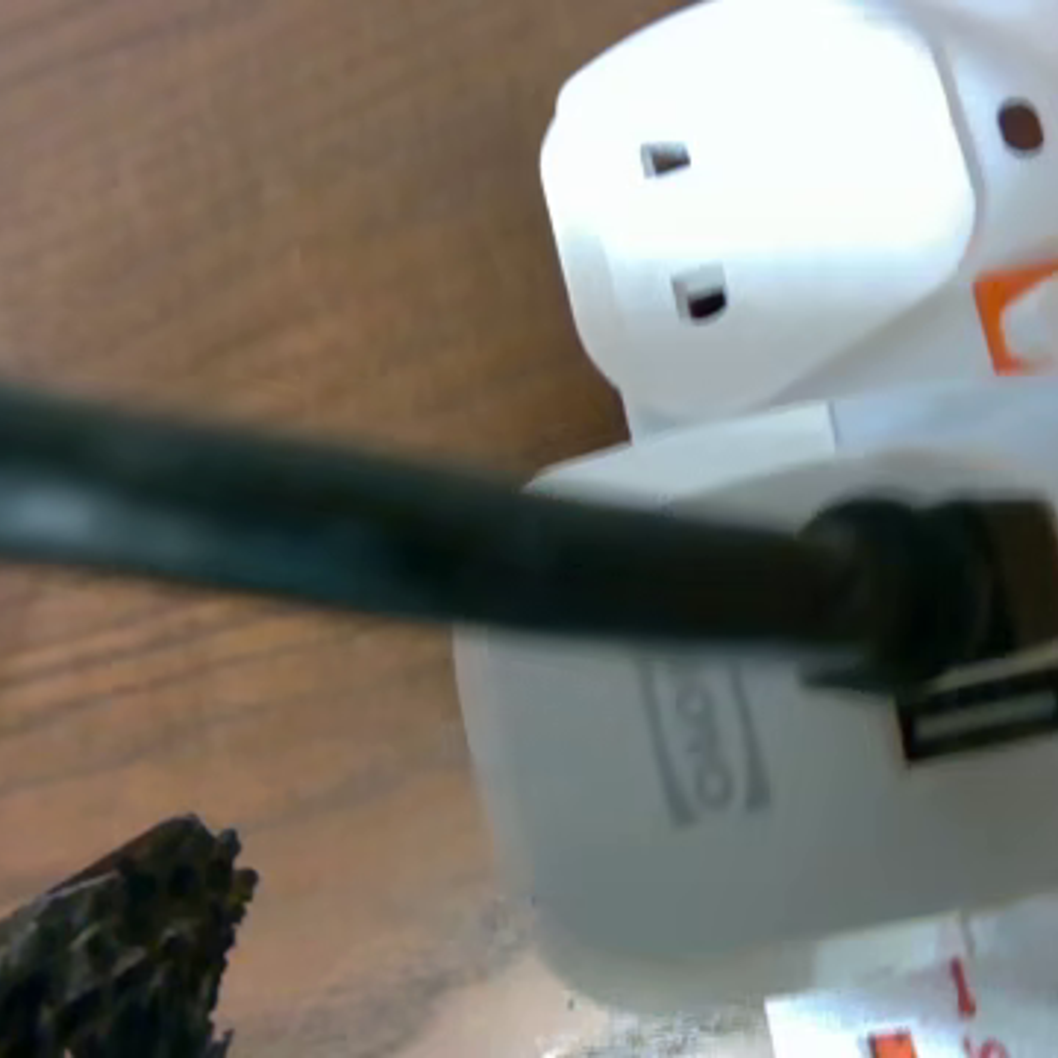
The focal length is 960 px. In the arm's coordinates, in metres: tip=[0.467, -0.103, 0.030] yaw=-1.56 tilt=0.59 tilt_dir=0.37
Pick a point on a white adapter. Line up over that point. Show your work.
White adapter: at (745, 812)
Spot straight below the gripper: (664, 874)
Error right in the picture ≈ 0.010 m
Error up in the picture ≈ 0.010 m
Picture right, in the arm's axes = (cos(yaw), sin(yaw)) = (cos(-1.56), sin(-1.56)) = (0.011, -1.000)
Picture up, in the arm's axes = (-sin(yaw), cos(yaw)) = (1.000, 0.011)
Move = error right × picture right + error up × picture up = 0.010 × (0.011, -1.000) + 0.010 × (1.000, 0.011) = (0.010, -0.010) m
Goal = tip + move = (0.467, -0.103) + (0.010, -0.010) = (0.477, -0.113) m
Length of the move = √(0.010² + (-0.010)²) = 0.014 m
Lined up to begin with (within 0.02 m)? 0.014 < 0.02, so yes
